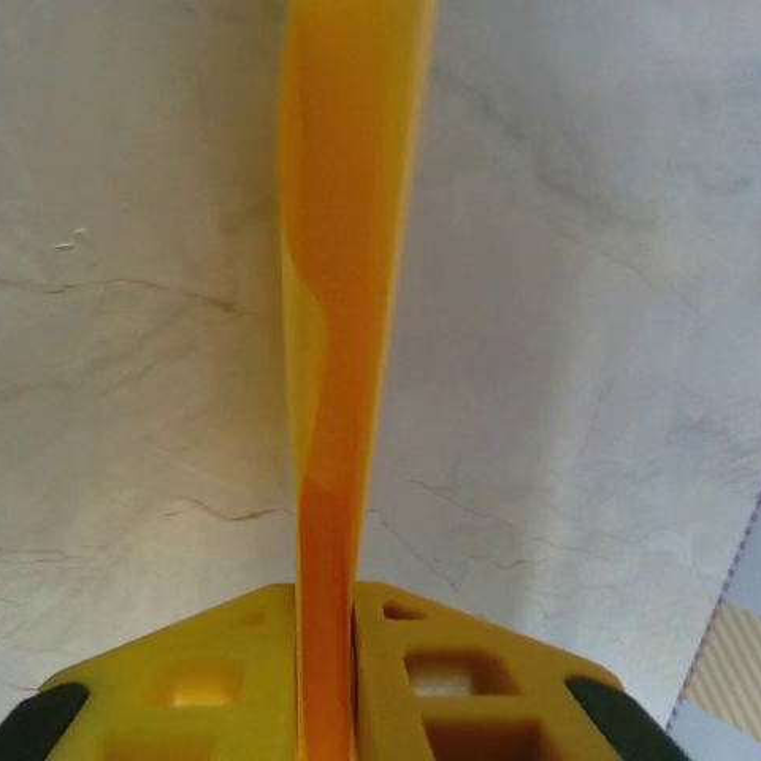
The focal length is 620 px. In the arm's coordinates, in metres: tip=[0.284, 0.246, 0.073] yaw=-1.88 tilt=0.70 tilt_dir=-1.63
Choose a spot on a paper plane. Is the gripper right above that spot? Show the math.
Paper plane: pixel (346, 238)
Spot straight below the gripper: (151, 483)
Error right in the picture ≈ 0.055 m
Error up in the picture ≈ 0.050 m
Picture right, in the arm's axes = (cos(yaw), sin(yaw)) = (cos(-1.88), sin(-1.88)) = (-0.304, -0.953)
Picture up, in the arm's axes = (-sin(yaw), cos(yaw)) = (0.953, -0.304)
Move = error right * picture right + error up * picture up = 0.055 * (-0.304, -0.953) + 0.050 * (0.953, -0.304) = (0.031, -0.068) m
Target = tip + move = (0.284, 0.246) + (0.031, -0.068) = (0.315, 0.178) m
Length of the move = sqrt(0.031^2 + (-0.068)^2) = 0.075 m
Lined up (within 0.02 m)? 0.075 >= 0.02, so no
